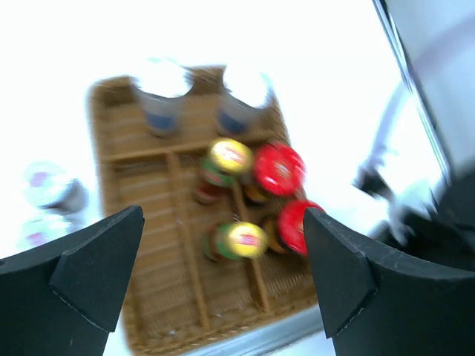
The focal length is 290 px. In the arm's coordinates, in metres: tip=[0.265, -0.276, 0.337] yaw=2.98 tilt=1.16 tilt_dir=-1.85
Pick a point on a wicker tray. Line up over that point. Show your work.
Wicker tray: at (187, 302)
Spot straight below the gripper: (174, 242)
Error right in the image ~ 0.025 m
Error up in the image ~ -0.089 m
Image right, in the arm's axes = (cos(yaw), sin(yaw)) = (cos(2.98), sin(2.98)) = (-0.987, 0.161)
Image up, in the arm's axes = (-sin(yaw), cos(yaw)) = (-0.161, -0.987)
Move = error right * image right + error up * image up = 0.025 * (-0.987, 0.161) + (-0.089) * (-0.161, -0.987) = (-0.010, 0.092) m
New position = tip + move = (0.265, -0.276) + (-0.010, 0.092) = (0.255, -0.184) m
Length of the move = sqrt((-0.010)**2 + 0.092**2) = 0.093 m
Already lined up (within 0.02 m)? 0.093 >= 0.02, so no
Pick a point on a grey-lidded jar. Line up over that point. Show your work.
Grey-lidded jar: at (162, 83)
Spot straight below the gripper: (174, 242)
Error right in the image ~ -0.035 m
Error up in the image ~ 0.177 m
Image right, in the arm's axes = (cos(yaw), sin(yaw)) = (cos(2.98), sin(2.98)) = (-0.987, 0.161)
Image up, in the arm's axes = (-sin(yaw), cos(yaw)) = (-0.161, -0.987)
Move = error right * image right + error up * image up = -0.035 * (-0.987, 0.161) + 0.177 * (-0.161, -0.987) = (0.006, -0.180) m
New position = tip + move = (0.265, -0.276) + (0.006, -0.180) = (0.271, -0.456) m
Length of the move = sqrt(0.006**2 + (-0.180)**2) = 0.180 m
Already lined up (within 0.02 m)? 0.180 >= 0.02, so no
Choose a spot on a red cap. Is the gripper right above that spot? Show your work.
Red cap: at (291, 216)
Spot straight below the gripper: (174, 242)
Error right in the image ~ 0.131 m
Error up in the image ~ 0.026 m
Image right, in the arm's axes = (cos(yaw), sin(yaw)) = (cos(2.98), sin(2.98)) = (-0.987, 0.161)
Image up, in the arm's axes = (-sin(yaw), cos(yaw)) = (-0.161, -0.987)
Move = error right * image right + error up * image up = 0.131 * (-0.987, 0.161) + 0.026 * (-0.161, -0.987) = (-0.133, -0.005) m
New position = tip + move = (0.265, -0.276) + (-0.133, -0.005) = (0.132, -0.281) m
Length of the move = sqrt((-0.133)**2 + (-0.005)**2) = 0.133 m
Lined up (within 0.02 m)? 0.133 >= 0.02, so no
